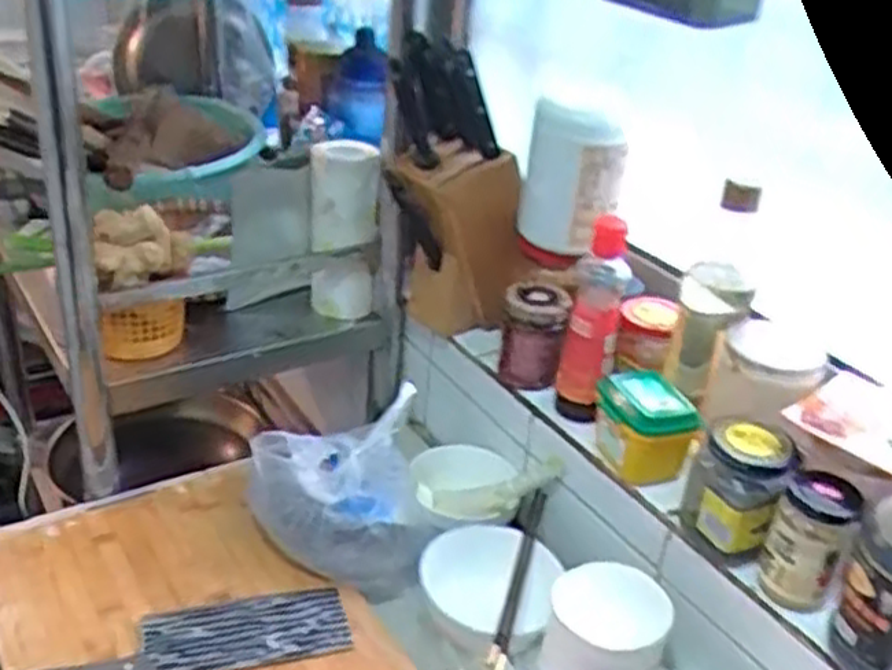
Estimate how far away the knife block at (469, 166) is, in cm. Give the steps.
Edge pixels: (415, 30), (459, 333)
Real size: about 32.6 cm
Size in the image = sqrt((459 - 415)^2 + (333 - 30)^2) = 306 px
Focal length: about 910 px
Depth = focal length * real size / size in the image = 910 * 32.6 / 306 = 96.9 cm
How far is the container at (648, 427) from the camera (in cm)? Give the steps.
Edge pixels: (646, 369), (646, 485)
Real size: about 10.7 cm
Size in the image = 485 - 369 = 116 px
Depth = focal length * real size / size in the image = 910 * 10.7 / 116 = 83.9 cm
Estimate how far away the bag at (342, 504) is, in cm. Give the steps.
Edge pixels: (402, 382), (402, 591)
Real size: about 20.1 cm
Size in the image = 591 - 382 = 209 px
Depth = focal length * real size / size in the image = 910 * 20.1 / 209 = 87.5 cm
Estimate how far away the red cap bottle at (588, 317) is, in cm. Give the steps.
Edge pixels: (615, 214), (571, 419)
Real size: about 20.2 cm
Size in the image = sqrt((615 - 571)^2 + (419 - 214)^2) = 210 px
Depth = focal length * real size / size in the image = 910 * 20.2 / 210 = 87.5 cm
